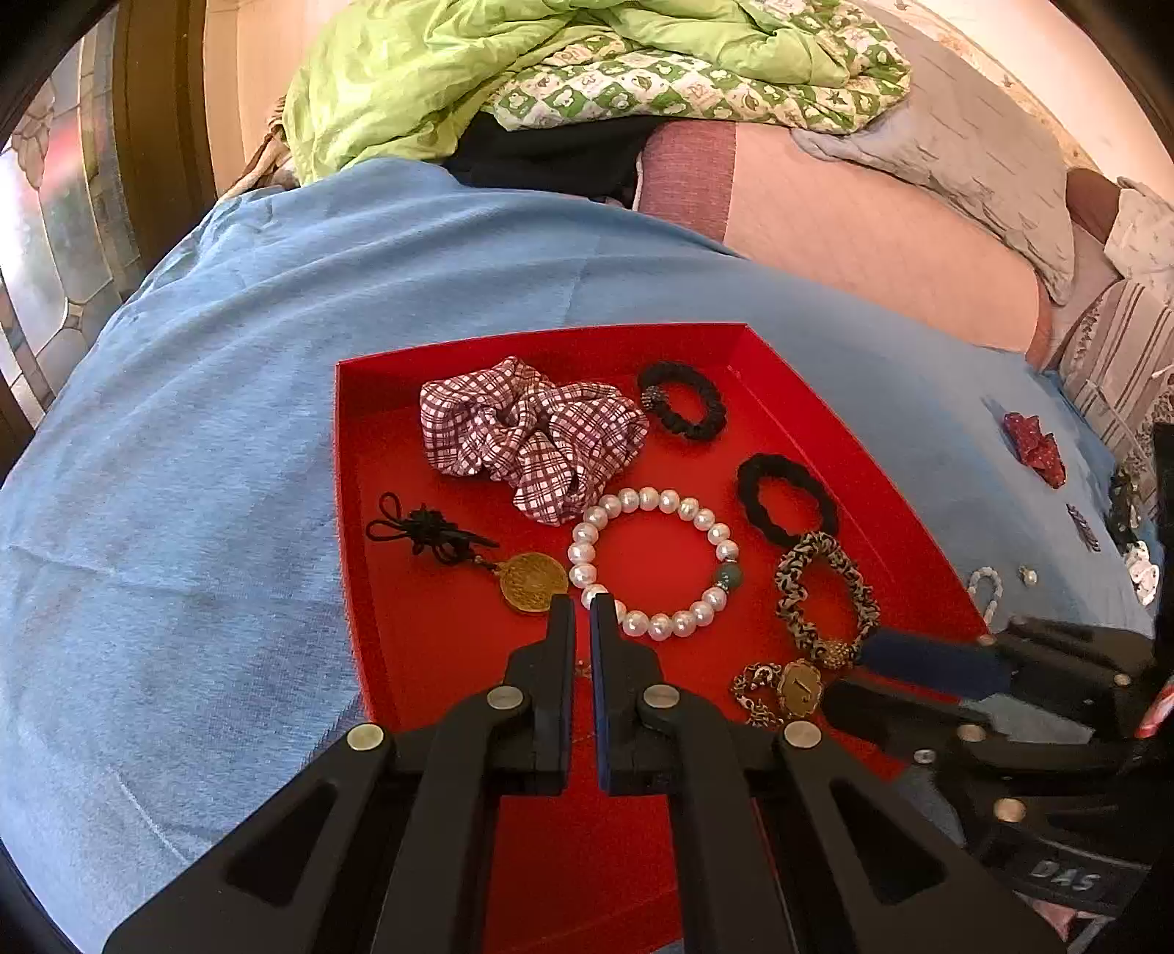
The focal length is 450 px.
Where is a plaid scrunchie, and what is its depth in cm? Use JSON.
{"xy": [529, 434], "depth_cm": 16.6}
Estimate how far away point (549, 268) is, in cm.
32.1
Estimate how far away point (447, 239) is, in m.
0.317
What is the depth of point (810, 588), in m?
0.177
